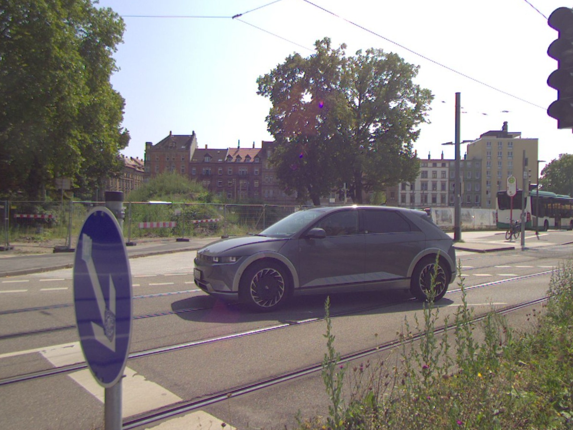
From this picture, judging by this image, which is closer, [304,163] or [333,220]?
[333,220]

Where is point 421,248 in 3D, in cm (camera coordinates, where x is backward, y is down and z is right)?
(-799, 55, 229)

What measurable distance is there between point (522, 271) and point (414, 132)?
4710cm

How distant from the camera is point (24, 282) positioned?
927cm

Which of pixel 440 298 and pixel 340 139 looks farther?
pixel 340 139

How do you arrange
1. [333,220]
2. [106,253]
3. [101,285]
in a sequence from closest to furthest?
1. [333,220]
2. [101,285]
3. [106,253]

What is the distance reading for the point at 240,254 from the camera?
7287mm

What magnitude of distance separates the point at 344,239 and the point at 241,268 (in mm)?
1700

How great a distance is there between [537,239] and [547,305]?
68.1ft

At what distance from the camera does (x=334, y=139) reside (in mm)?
50074

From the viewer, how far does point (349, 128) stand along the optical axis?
55.9 m

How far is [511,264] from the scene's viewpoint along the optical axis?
1306 centimetres

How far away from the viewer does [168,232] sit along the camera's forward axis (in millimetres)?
29700

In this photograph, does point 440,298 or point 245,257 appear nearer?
point 245,257

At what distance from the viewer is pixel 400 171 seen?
175 ft

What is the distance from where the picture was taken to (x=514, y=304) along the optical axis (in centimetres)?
754

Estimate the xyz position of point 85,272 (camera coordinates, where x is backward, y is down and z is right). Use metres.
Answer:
(-10.96, 1.29, -4.72)

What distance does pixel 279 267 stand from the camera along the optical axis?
7011 mm

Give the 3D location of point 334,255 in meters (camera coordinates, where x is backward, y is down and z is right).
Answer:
(-7.33, 0.60, 0.75)

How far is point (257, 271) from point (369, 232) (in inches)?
80.1

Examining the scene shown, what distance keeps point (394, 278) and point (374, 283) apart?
0.35 metres

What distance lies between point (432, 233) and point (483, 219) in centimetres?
4127

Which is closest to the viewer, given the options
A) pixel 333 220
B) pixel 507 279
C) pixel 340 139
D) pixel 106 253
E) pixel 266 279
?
pixel 266 279
